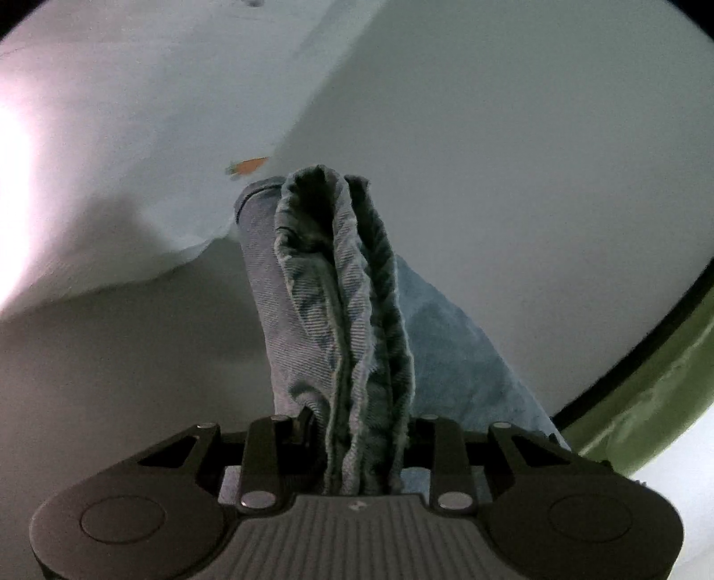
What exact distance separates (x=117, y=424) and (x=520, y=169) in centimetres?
65.3

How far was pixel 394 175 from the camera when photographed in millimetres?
505

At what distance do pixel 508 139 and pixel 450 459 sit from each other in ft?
1.693

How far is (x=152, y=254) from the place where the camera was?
45.9 cm

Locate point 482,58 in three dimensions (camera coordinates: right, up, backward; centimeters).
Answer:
(19.1, 43.7, -38.0)

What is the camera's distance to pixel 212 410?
38.3cm

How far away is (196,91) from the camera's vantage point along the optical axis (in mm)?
272

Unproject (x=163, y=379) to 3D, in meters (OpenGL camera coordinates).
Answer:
(-0.262, -0.070, -0.366)

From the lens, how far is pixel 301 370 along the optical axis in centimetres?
11.7

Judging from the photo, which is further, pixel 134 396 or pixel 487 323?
pixel 487 323

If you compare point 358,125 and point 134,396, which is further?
point 358,125

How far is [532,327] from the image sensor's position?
0.504 m

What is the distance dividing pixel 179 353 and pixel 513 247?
1.734ft

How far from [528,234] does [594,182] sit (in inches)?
5.90

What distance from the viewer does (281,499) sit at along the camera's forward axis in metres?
0.061

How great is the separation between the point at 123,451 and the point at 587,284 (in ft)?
2.250

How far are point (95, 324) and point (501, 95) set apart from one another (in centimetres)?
69.6

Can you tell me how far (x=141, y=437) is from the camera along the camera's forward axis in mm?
297

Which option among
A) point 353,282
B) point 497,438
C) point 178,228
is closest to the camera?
point 497,438

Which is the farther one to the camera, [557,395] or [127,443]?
[557,395]

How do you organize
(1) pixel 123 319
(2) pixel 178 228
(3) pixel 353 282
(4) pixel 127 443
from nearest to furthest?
(3) pixel 353 282
(4) pixel 127 443
(1) pixel 123 319
(2) pixel 178 228

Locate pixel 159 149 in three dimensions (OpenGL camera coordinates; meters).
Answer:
(-0.271, 0.233, -0.325)

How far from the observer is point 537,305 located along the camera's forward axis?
1.610 feet
